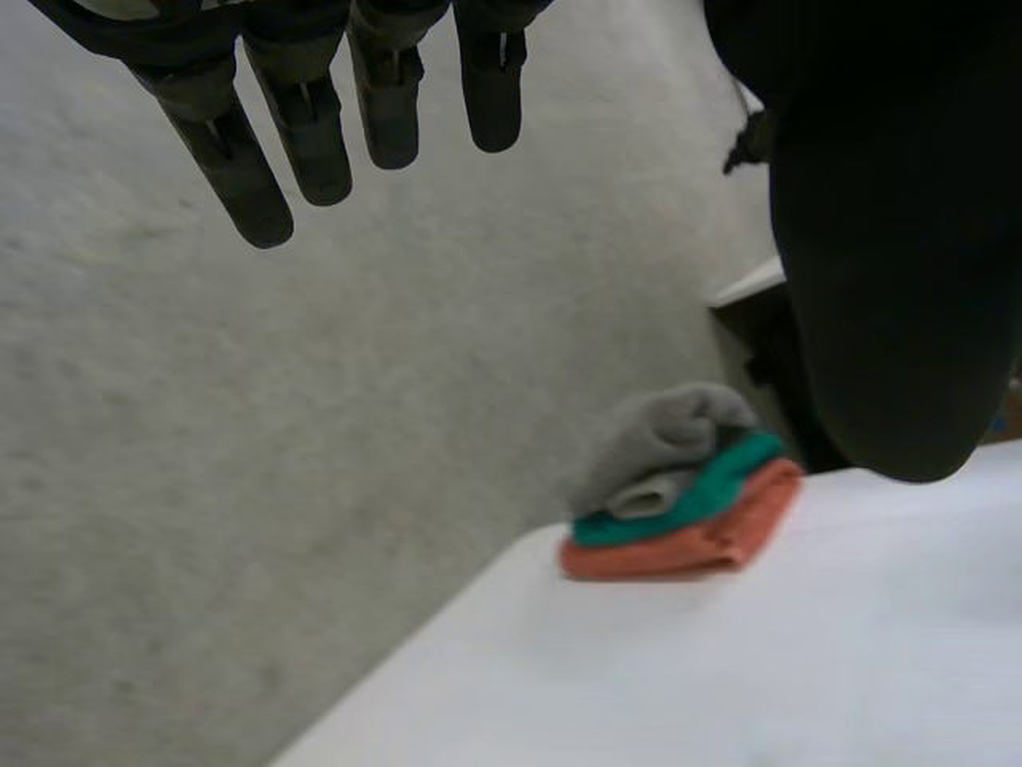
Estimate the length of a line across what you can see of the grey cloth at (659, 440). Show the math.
Physical span ≈ 19.2 cm
Opposite edges: (582, 515), (717, 386)
Span in the image = √((717 - 582)² + (515 - 386)²) = 187 px
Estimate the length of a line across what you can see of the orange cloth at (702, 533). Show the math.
Physical span ≈ 24.2 cm
Opposite edges: (578, 580), (791, 500)
Span in the image = √((791 - 578)² + (580 - 500)²) = 228 px
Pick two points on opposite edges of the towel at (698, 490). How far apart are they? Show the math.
Physical span ≈ 23.2 cm
Opposite edges: (587, 546), (782, 450)
Span in the image = √((782 - 587)² + (546 - 450)²) = 217 px
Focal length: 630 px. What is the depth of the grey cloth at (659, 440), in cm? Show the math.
Distance = focal length × physical span / span in the image = 630 × 19.2 / 187 = 64.7 cm
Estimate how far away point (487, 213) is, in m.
1.130
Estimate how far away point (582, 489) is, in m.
0.646
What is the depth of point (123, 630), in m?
0.579
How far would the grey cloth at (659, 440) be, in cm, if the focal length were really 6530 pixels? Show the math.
Distance = focal length × physical span / span in the image = 6530 × 19.2 / 187 = 670.5 cm
